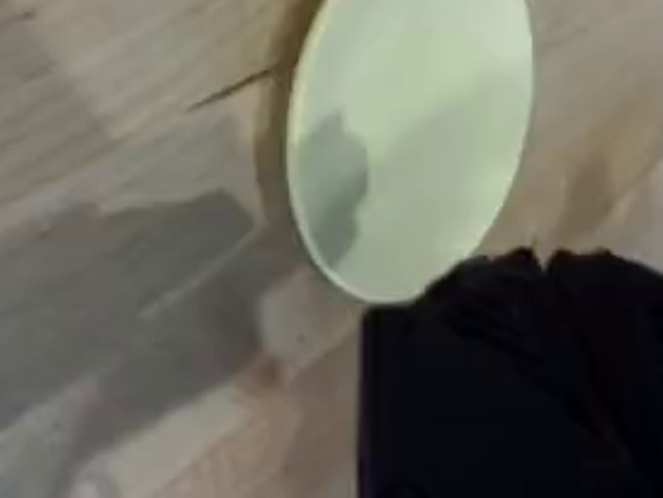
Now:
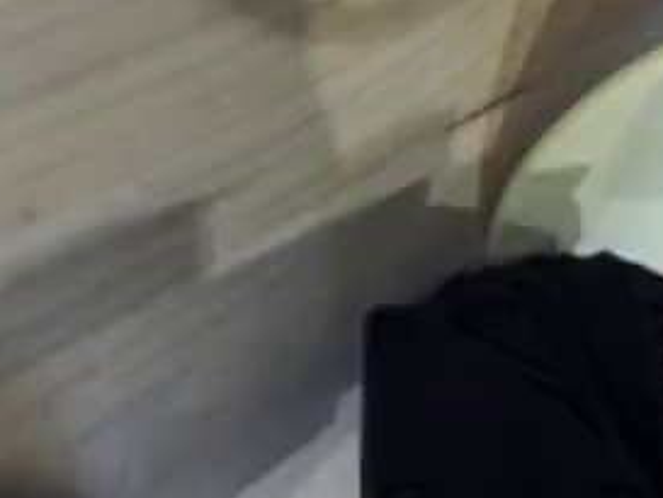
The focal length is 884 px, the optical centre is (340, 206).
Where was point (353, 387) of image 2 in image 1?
[173, 329]
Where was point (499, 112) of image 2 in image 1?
[251, 91]
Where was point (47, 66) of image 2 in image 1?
out of view
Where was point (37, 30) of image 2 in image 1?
out of view
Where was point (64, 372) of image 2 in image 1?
out of view
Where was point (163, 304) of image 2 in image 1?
out of view
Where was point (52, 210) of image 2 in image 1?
out of view
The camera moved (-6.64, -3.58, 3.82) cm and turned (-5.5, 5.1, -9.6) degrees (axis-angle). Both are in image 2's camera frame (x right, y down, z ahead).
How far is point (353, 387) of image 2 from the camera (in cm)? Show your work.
Same point in image 1: (173, 329)
Lens distortion: small
With the camera's turn undone = (173, 329) rotated by (5.5, -5.1, 9.6) degrees = (80, 209)
Shift in x = 80 − 353 = -273 px
Pixels from centre = 80 − 340 = -260 px
Depth = (focal length × move right − pixels from centre × move ahead) / shift = (884 × (-6.64) − (-260) × 3.82) / (-273) = (-5869.76 − (-993.2)) / (-273) = -4876.56 / (-273) = 17.9 cm
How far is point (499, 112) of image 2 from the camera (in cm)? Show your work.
Same point in image 1: (251, 91)
Lens distortion: small
With the camera's turn undone = (251, 91) rotated by (5.5, -5.1, 9.6) degrees = (197, -19)
Shift in x = 197 − 499 = -302 px
Pixels from centre = 197 − 340 = -143 px
Depth = (focal length × move right − pixels from centre × move ahead) / shift = (884 × (-6.64) − (-143) × 3.82) / (-302) = (-5869.76 − (-546.26)) / (-302) = -5323.5 / (-302) = 17.6 cm
